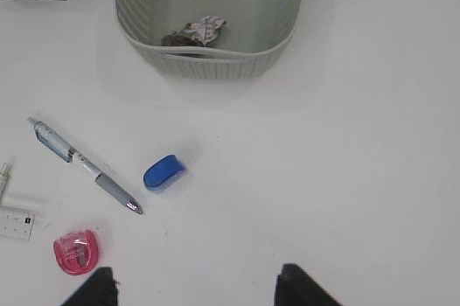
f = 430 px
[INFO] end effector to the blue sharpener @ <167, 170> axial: 26 centimeters
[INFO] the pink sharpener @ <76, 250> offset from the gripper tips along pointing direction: 25 centimeters
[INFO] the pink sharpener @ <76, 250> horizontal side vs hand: left
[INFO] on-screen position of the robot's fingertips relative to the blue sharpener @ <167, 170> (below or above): below
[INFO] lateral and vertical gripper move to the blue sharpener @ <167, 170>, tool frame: left 2 centimeters and down 7 centimeters
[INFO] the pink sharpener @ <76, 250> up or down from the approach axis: down
